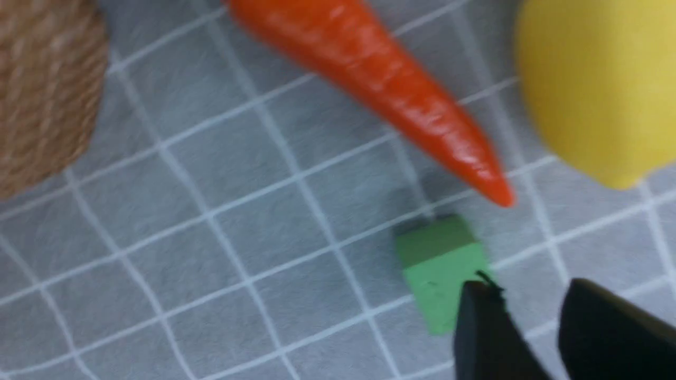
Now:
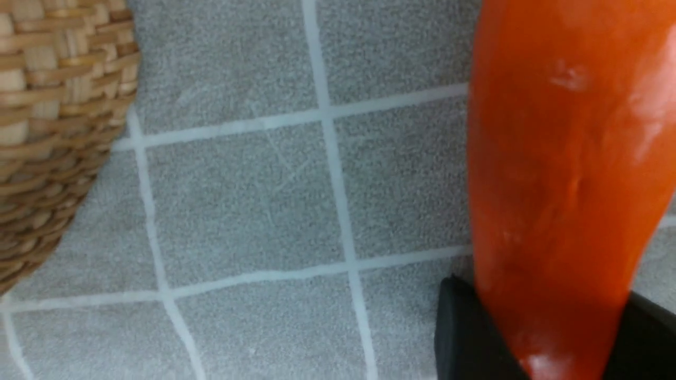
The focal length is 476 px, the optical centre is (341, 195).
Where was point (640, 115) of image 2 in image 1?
out of view
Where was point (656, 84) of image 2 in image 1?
out of view
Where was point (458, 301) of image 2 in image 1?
on the gripper
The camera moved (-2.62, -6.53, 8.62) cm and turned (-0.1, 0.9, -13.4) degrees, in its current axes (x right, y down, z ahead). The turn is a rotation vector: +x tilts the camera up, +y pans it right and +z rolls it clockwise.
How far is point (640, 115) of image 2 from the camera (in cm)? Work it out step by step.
Match in image 1: out of view, so can't triangulate
Depth ≈ 7.8 cm
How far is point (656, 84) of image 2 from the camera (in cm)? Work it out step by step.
Match in image 1: out of view, so can't triangulate
Depth ≈ 7.6 cm
